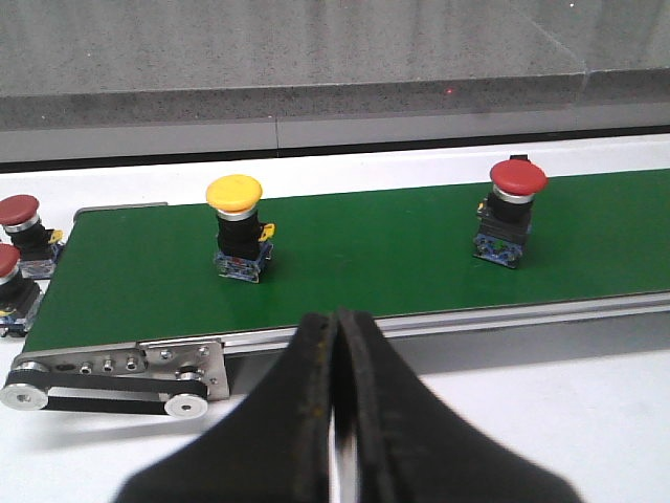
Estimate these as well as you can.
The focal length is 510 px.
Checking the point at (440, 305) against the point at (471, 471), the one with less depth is the point at (471, 471).
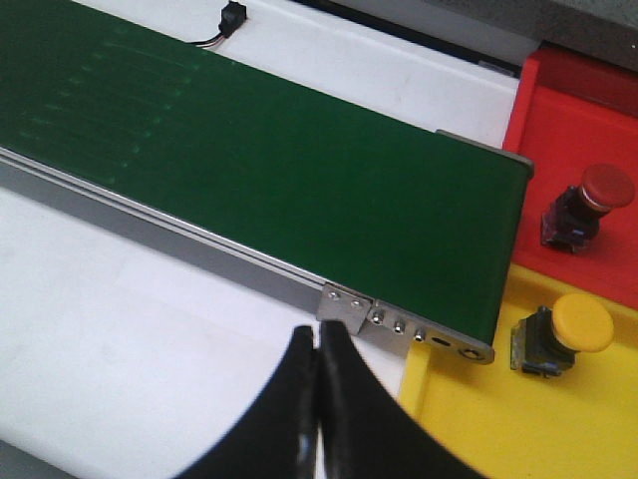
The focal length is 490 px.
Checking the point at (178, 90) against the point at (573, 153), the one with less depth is the point at (178, 90).
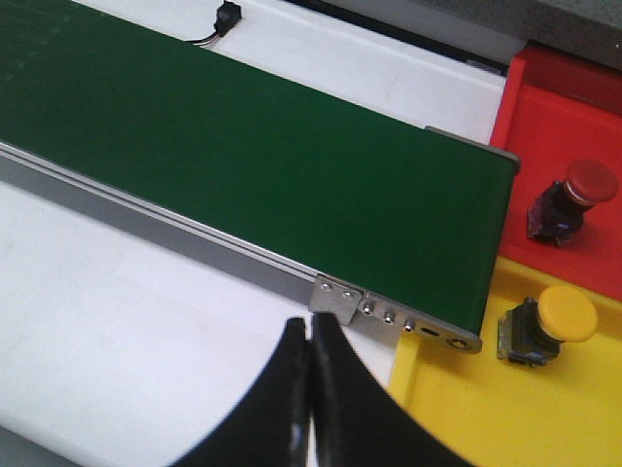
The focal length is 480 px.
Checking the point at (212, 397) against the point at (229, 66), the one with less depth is the point at (212, 397).
